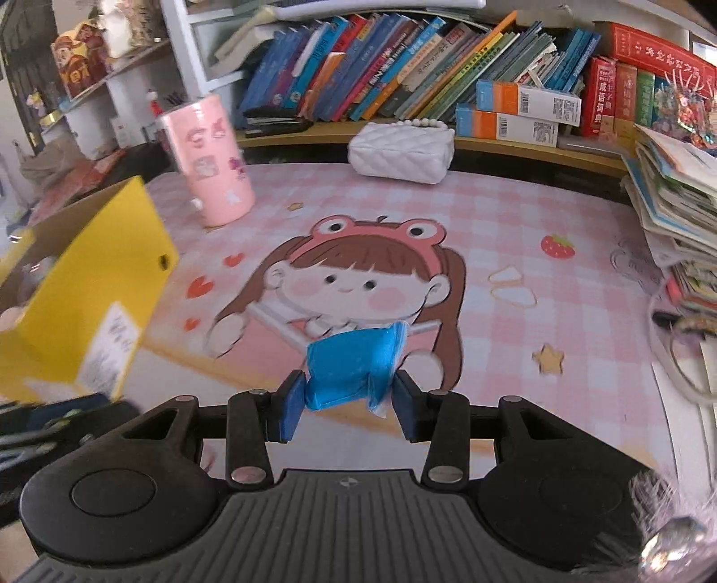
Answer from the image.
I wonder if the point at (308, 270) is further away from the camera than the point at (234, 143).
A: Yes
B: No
B: No
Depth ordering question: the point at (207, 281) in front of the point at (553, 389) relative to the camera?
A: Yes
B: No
B: No
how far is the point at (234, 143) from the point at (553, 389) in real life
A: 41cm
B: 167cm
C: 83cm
A: 41cm
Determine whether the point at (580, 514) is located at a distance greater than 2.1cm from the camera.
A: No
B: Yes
B: Yes
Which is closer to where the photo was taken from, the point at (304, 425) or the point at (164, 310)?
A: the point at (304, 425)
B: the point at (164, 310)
A: the point at (304, 425)
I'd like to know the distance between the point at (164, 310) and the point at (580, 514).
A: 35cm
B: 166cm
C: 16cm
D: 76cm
A: 35cm
